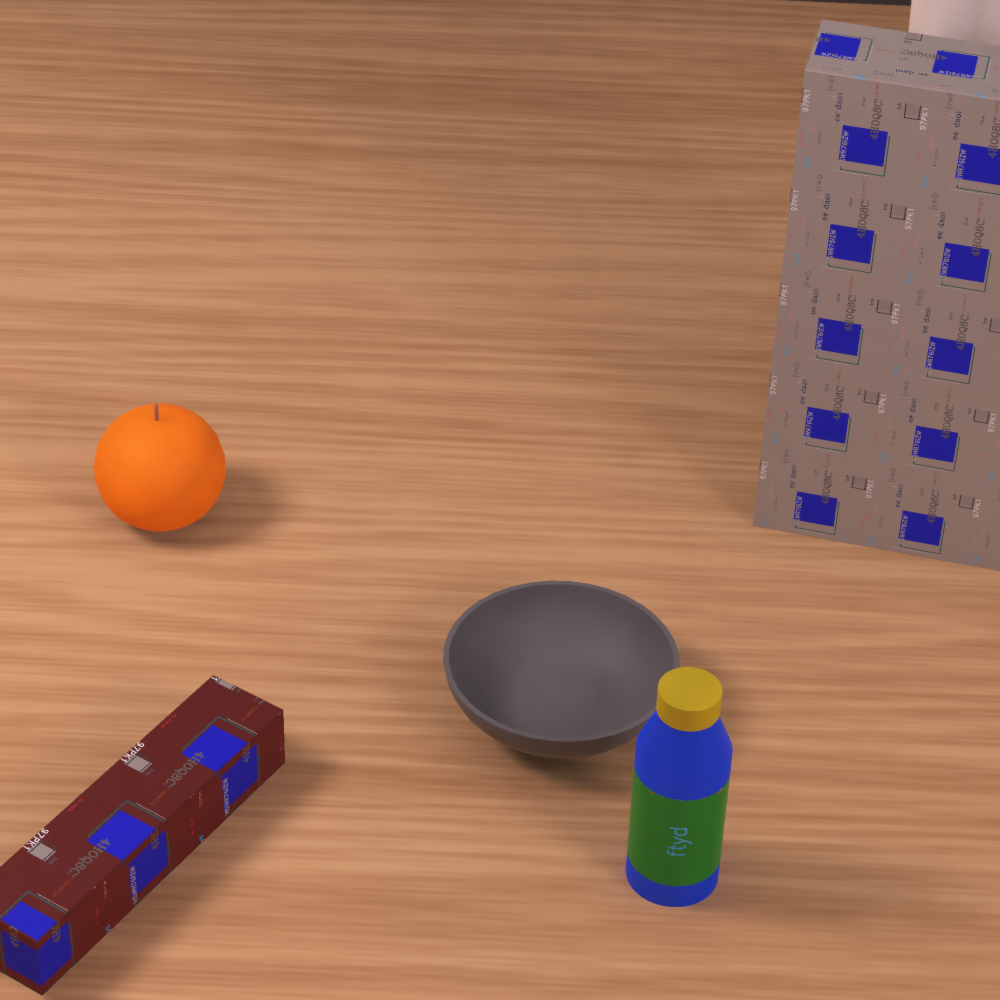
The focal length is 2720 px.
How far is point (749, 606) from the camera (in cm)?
149.7
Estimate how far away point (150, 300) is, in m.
1.706
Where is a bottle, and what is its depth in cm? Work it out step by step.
Position in the image: (679, 792)
Endpoints: (633, 782), (727, 791)
Size in pixels = sqrt((727 - 633)^2 + (791 - 782)^2) = 94 px
Actual size ≈ 4.5 cm
Distance = focal length * actual size / size in pixels = 2720 * 4.5 / 94 = 130.2 cm
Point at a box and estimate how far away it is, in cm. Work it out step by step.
Position in the image: (133, 829)
Endpoints: (89, 786), (171, 871)
Size in pixels = sqrt((171 - 89)^2 + (871 - 786)^2) = 118 px
Actual size ≈ 5.8 cm
Distance = focal length * actual size / size in pixels = 2720 * 5.8 / 118 = 133.7 cm
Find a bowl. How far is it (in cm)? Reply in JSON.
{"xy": [558, 667], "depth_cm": 144.8}
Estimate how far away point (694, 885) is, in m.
1.316
